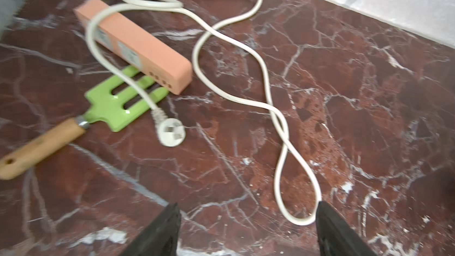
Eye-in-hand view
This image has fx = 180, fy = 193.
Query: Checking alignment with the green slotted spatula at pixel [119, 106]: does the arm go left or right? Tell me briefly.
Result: From what I can see, left.
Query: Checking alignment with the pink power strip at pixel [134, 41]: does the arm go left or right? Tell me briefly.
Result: From what I can see, left.
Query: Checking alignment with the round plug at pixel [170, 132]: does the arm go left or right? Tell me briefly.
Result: From what I can see, left.
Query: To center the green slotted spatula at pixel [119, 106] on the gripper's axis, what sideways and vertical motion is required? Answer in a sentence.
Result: To line the gripper up with the green slotted spatula at pixel [119, 106] in its own frame, it should move 177 mm to the left and 25 mm down.
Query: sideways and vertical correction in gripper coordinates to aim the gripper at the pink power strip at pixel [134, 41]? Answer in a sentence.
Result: The alignment correction needed for the pink power strip at pixel [134, 41] in the gripper frame is 147 mm to the left and 53 mm up.
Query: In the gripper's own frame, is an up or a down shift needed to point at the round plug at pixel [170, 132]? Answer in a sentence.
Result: In the gripper frame, pointing straight at the round plug at pixel [170, 132] requires the gripper to move down.
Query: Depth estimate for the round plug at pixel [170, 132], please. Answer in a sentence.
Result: It's roughly 234 mm from the lens.
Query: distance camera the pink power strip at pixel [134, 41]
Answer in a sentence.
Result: The camera is 238 mm from the pink power strip at pixel [134, 41].
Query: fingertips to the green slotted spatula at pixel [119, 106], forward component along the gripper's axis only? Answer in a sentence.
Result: I'd say 165 mm.
